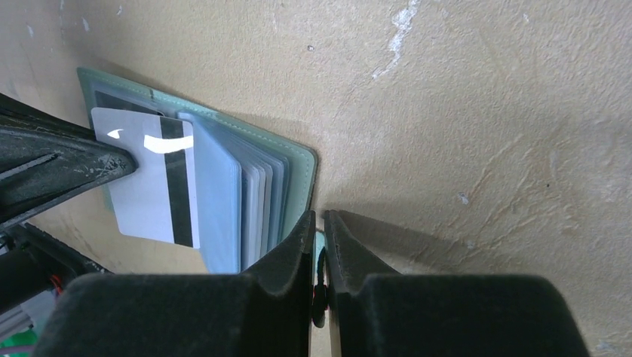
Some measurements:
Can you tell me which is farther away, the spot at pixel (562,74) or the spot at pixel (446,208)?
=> the spot at pixel (446,208)
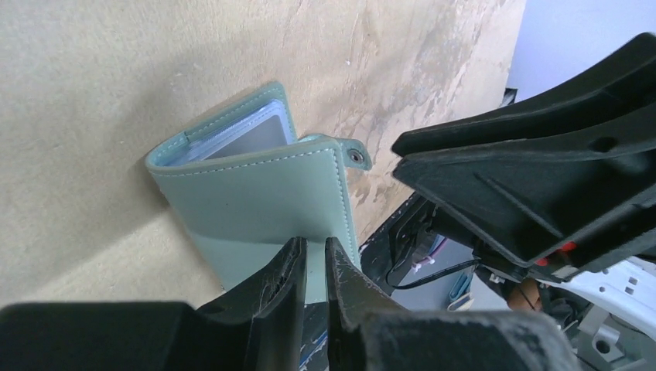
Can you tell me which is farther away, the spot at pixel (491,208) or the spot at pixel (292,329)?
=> the spot at pixel (491,208)
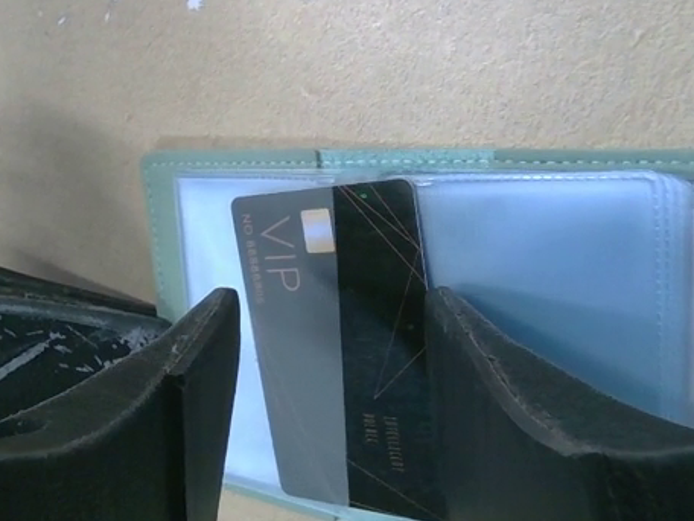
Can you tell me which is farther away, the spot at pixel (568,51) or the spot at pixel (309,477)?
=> the spot at pixel (309,477)
